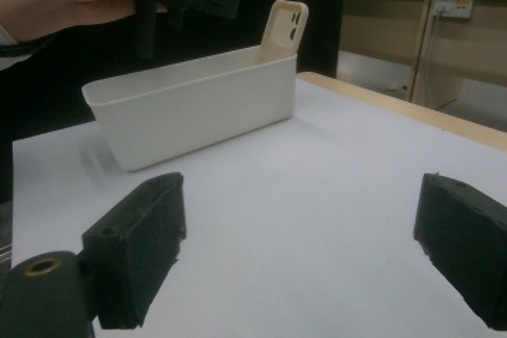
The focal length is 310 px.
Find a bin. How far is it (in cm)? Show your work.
Position in the image: (193, 106)
Endpoints: (106, 136), (295, 53)
Size in the image = √((295 − 106)² + (136 − 53)²) = 206 px
True size ≈ 27.2 cm
Distance from the camera = focal length × true size ÷ size in the image = 310 × 27.2 ÷ 206 = 40.9 cm
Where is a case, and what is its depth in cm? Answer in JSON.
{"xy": [285, 28], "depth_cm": 45.0}
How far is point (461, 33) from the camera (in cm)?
148.1
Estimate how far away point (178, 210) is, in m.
0.09
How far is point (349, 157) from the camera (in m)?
0.38
